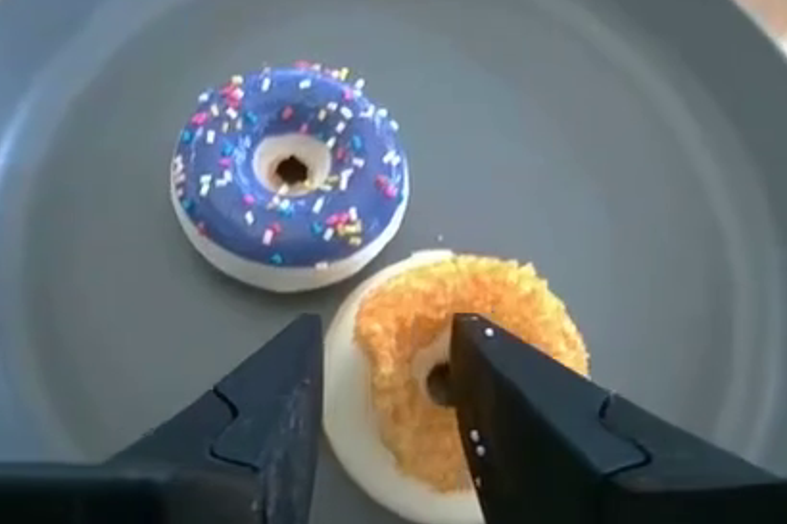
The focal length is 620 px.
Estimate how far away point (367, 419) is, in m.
0.102
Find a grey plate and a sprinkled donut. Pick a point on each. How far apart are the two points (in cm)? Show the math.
Grey plate: pixel (628, 160), depth ≈ 15.3 cm
Sprinkled donut: pixel (288, 164), depth ≈ 12.9 cm
Gap in the image plane ≈ 8.3 cm
Depth gap = 15.3 - 12.9 = 2.4 cm
Total distance = √(gap in the image plane² + depth gap²) = √(8.3² + 2.4²) = 8.6 cm
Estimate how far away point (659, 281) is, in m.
0.142
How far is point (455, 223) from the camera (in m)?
0.143
